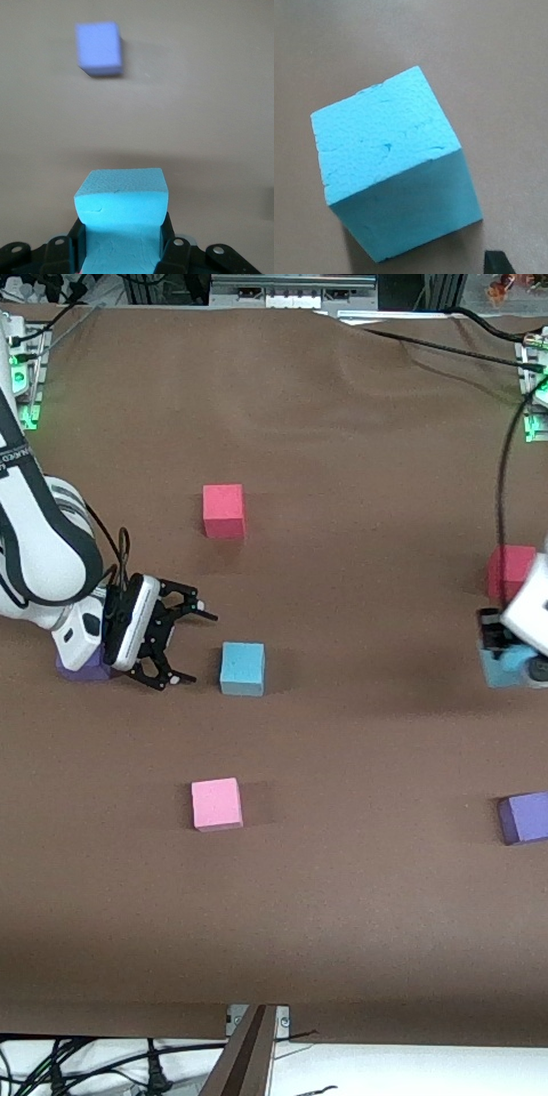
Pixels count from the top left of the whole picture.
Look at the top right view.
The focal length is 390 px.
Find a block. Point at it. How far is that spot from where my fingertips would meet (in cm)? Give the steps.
Where the fingertips would meet: pixel (373, 258), depth ~ 16.4 cm
Block: pixel (394, 161), depth ~ 16.3 cm
Forward = object depth - fingertip depth = 16.3 - 16.4 = -0.1 cm
Right of the fingertips ~ 0.9 cm
Down from the fingertips ~ -4.1 cm
Distance = sqrt(forward**2 + right**2 + down**2) = sqrt((-0.1)**2 + 0.9**2 + (-4.1)**2) = 4.2 cm
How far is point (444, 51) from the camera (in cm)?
29.5
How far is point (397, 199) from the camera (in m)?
0.169
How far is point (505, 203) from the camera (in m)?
0.202
